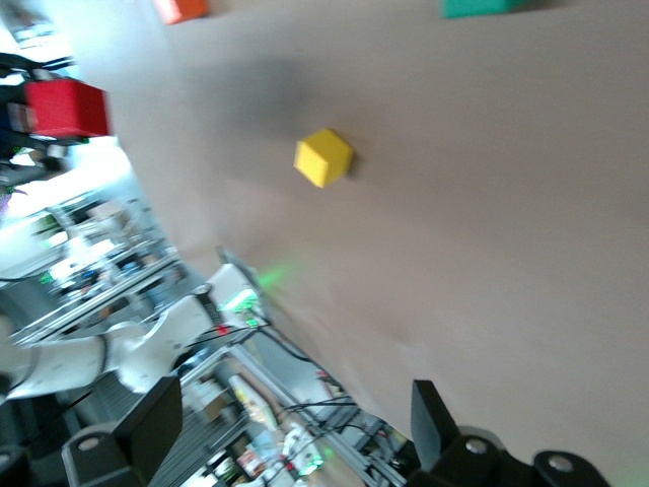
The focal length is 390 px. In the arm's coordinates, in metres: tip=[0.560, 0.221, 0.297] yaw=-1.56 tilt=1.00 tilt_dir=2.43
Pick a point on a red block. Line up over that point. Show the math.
Red block: pixel (66, 108)
Spot straight below the gripper: (576, 131)
Offset right in the picture ≈ -0.355 m
Offset up in the picture ≈ -0.009 m (as if seen from straight overhead; perspective puts the point's pixel above the landing spot)
Picture right, in the arm's axes = (cos(yaw), sin(yaw)) = (cos(-1.56), sin(-1.56)) = (0.011, -1.000)
Picture up, in the arm's axes = (-sin(yaw), cos(yaw)) = (1.000, 0.011)
Move = offset right · picture right + offset up · picture up = -0.355 · (0.011, -1.000) + (-0.009) · (1.000, 0.011) = (-0.013, 0.355) m
Target = tip + move = (0.560, 0.221) + (-0.013, 0.355) = (0.547, 0.576) m
Distance to move = √((-0.013)² + 0.355²) = 0.355 m
Lined up to begin with (within 0.02 m)? 0.355 ≥ 0.02, so no
